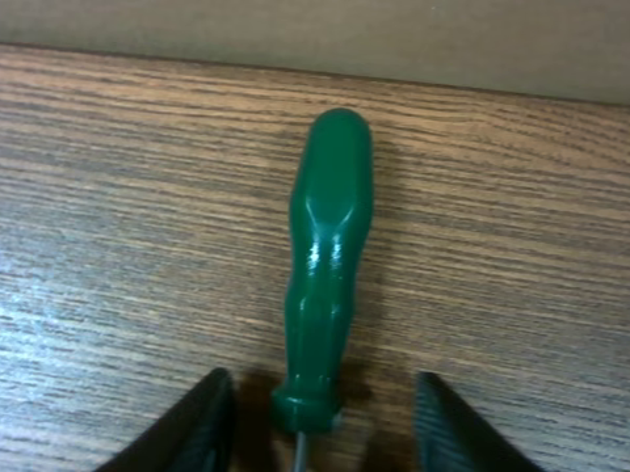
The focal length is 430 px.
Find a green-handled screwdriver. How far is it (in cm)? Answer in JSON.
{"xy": [331, 202], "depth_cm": 9.9}
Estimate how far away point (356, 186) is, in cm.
10.1
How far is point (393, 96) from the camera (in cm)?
12.5
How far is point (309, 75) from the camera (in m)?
0.128
